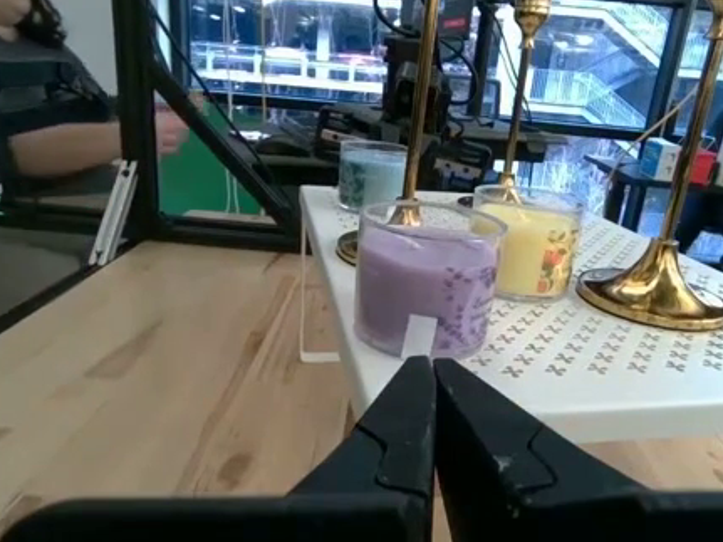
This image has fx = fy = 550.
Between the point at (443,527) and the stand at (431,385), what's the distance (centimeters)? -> 26.3 cm
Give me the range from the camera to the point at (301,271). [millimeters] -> 690 mm
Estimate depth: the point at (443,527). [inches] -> 12.3 in
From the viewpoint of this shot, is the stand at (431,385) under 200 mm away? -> yes
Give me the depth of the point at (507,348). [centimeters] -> 19.5 cm
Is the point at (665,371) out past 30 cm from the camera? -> no
